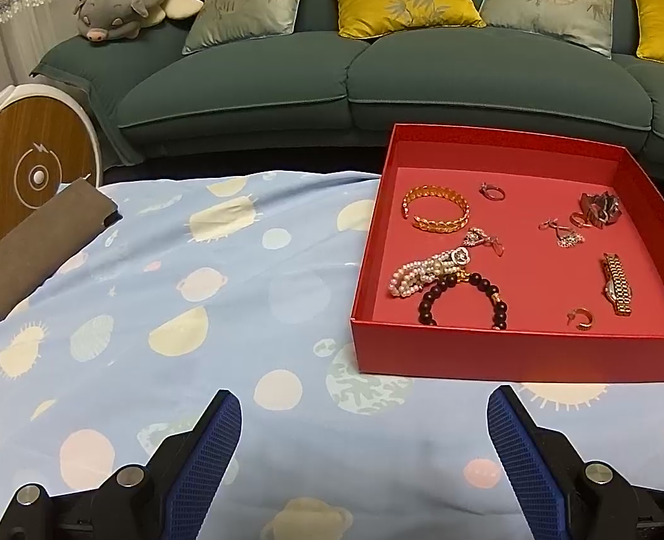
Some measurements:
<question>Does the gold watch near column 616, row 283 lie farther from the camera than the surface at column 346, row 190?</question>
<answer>No</answer>
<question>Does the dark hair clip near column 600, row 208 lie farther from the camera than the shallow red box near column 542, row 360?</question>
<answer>Yes</answer>
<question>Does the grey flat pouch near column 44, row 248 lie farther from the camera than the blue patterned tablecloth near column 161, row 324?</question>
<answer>Yes</answer>
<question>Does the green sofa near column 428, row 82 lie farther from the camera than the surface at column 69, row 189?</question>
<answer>Yes</answer>
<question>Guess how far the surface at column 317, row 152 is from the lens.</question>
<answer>Approx. 110.6 centimeters</answer>
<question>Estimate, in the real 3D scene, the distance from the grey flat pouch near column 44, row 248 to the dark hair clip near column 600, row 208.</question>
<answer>Approx. 58.6 centimeters</answer>
